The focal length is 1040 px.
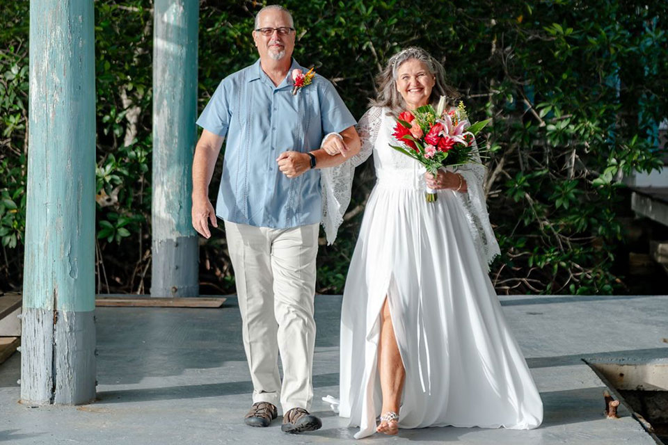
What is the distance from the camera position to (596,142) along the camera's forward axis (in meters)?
9.28

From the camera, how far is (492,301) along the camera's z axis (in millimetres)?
5016

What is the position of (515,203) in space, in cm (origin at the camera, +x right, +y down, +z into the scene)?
(181, -19, 1033)

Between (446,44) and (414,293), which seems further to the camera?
(446,44)

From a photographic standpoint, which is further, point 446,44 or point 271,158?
point 446,44

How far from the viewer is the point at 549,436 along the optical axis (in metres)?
4.78

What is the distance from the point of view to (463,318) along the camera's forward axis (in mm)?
4961

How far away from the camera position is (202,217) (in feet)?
16.0

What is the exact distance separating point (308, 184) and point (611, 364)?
7.92 feet

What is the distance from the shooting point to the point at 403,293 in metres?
4.84

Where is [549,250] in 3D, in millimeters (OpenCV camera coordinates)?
(2030, 266, 9766)

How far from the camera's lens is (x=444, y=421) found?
494cm

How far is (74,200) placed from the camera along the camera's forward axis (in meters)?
5.02

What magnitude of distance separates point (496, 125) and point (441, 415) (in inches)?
200

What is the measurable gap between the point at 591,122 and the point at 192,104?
11.5ft

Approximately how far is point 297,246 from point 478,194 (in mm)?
958

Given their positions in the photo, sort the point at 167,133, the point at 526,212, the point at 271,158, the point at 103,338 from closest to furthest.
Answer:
the point at 271,158 → the point at 103,338 → the point at 167,133 → the point at 526,212

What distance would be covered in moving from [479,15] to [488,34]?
19 centimetres

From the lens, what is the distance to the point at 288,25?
15.7 ft

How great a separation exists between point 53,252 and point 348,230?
520 centimetres

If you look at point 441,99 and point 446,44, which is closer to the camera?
point 441,99

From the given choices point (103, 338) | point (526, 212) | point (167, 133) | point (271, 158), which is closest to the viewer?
point (271, 158)

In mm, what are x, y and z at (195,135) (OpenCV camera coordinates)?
(-1098, -689, 8234)
